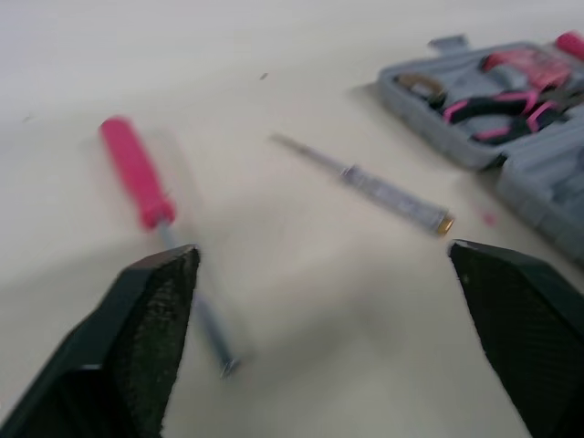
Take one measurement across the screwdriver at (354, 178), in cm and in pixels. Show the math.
Physical span ≈ 12.8 cm
Edge pixels: (271, 137), (451, 226)
Apparent span = sqrt((451 - 271)^2 + (226 - 137)^2) = 201 px
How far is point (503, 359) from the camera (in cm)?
7.8
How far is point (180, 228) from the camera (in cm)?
18.7
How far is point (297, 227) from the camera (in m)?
0.195
